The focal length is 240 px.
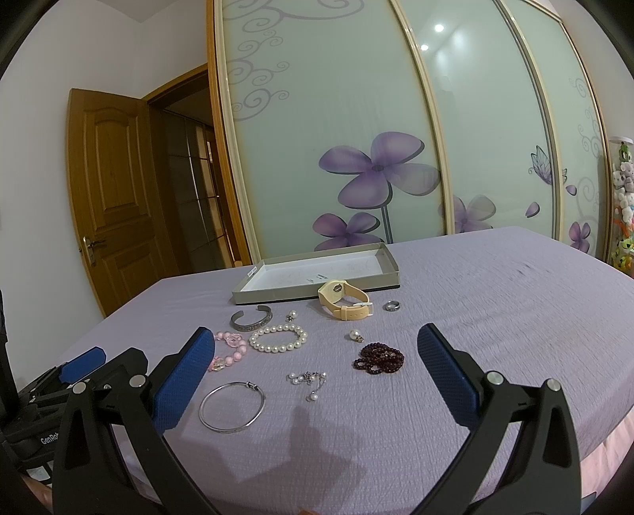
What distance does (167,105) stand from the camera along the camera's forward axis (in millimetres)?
1557

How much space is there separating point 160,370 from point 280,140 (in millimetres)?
944

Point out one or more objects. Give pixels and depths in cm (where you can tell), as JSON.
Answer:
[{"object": "pink bead bracelet", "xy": [232, 348]}, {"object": "small pearl chain", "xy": [309, 380]}, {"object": "silver bangle", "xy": [232, 411]}, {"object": "cream watch", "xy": [344, 303]}, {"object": "shallow grey box", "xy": [273, 295], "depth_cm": 41.1}, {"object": "white pearl bracelet", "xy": [278, 338]}]

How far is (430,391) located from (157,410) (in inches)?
8.25

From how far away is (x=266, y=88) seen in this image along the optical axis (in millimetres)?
800

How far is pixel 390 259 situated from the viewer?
476 mm

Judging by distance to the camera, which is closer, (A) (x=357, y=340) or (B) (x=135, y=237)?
(A) (x=357, y=340)

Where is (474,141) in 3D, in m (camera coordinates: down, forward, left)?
(-0.505, 0.814, -0.689)

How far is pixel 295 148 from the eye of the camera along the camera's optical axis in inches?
34.46

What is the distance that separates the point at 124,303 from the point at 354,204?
1.463 metres

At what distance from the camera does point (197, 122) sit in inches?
96.27

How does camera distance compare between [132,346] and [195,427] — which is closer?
[195,427]

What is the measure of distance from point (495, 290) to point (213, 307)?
494mm

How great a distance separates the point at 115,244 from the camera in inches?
44.82

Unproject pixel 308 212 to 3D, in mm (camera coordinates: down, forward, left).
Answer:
(-178, 951, 30)

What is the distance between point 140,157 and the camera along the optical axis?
136.5cm

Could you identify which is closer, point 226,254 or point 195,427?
point 195,427

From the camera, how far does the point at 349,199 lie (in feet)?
3.031
